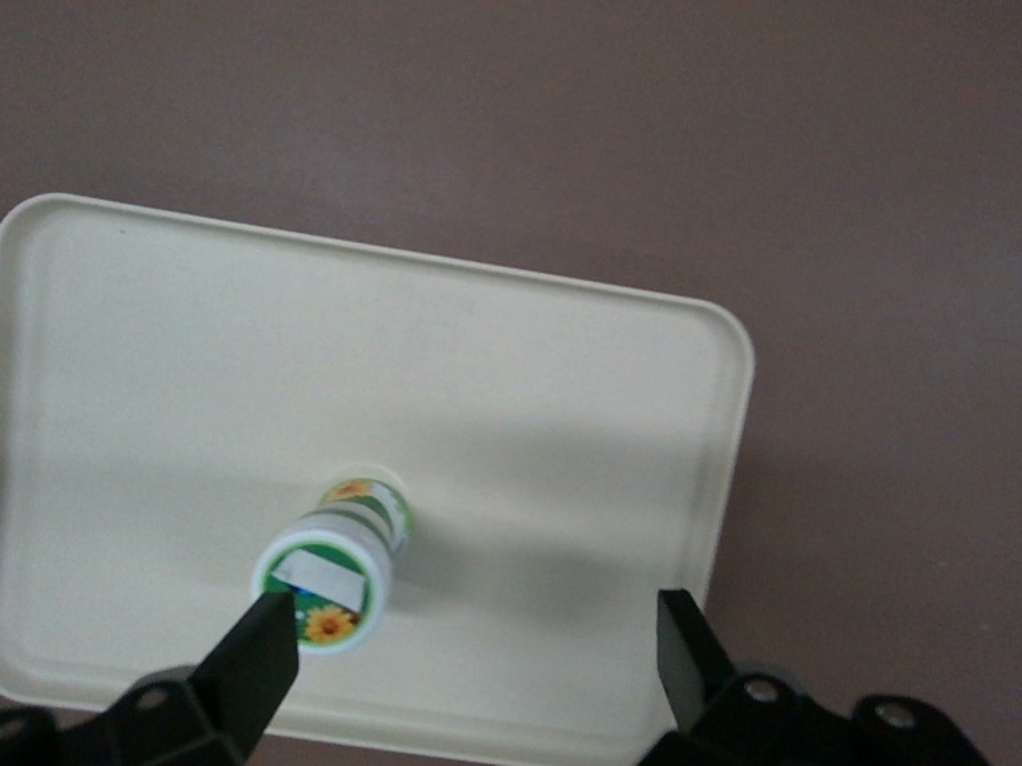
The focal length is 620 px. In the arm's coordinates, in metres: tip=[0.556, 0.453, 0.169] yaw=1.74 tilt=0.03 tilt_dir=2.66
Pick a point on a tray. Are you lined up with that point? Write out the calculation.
Tray: pixel (200, 371)
Where the gripper would land: (495, 450)
Gap right in the picture ~ -0.153 m
Gap up in the picture ~ 0.046 m
Picture right, in the arm's axes = (cos(yaw), sin(yaw)) = (cos(1.74), sin(1.74)) = (-0.168, 0.986)
Picture up, in the arm's axes = (-sin(yaw), cos(yaw)) = (-0.986, -0.168)
Move = gap right * picture right + gap up * picture up = -0.153 * (-0.168, 0.986) + 0.046 * (-0.986, -0.168) = (-0.020, -0.159) m
New position = tip + move = (0.556, 0.453) + (-0.020, -0.159) = (0.536, 0.294) m
Length of the move = sqrt((-0.020)**2 + (-0.159)**2) = 0.160 m
Lined up (within 0.02 m)? 0.160 >= 0.02, so no
